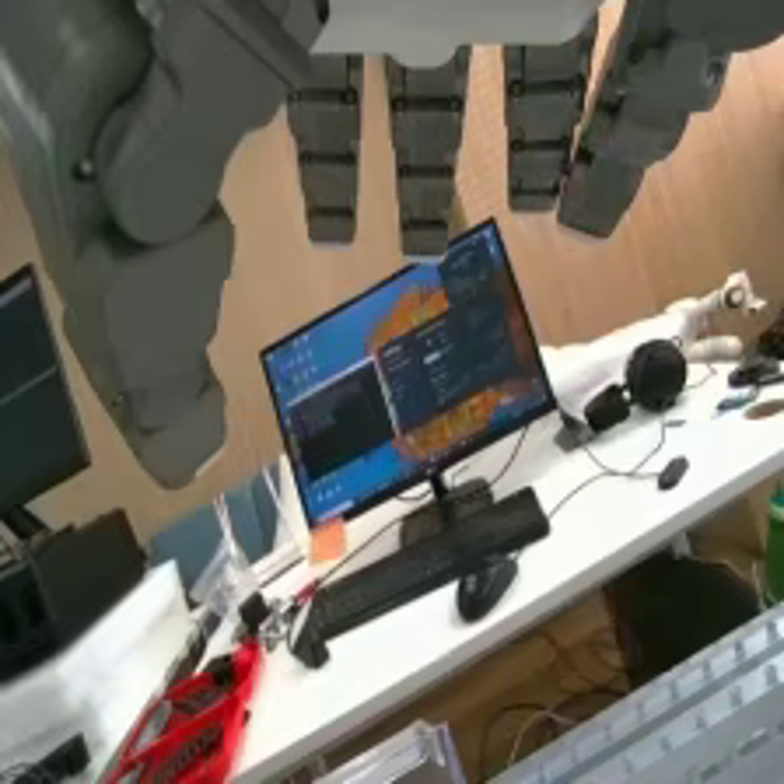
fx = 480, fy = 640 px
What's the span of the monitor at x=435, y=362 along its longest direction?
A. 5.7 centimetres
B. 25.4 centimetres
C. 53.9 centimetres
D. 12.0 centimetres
C. 53.9 centimetres
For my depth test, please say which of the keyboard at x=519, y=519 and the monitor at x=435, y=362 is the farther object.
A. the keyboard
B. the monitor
B. the monitor
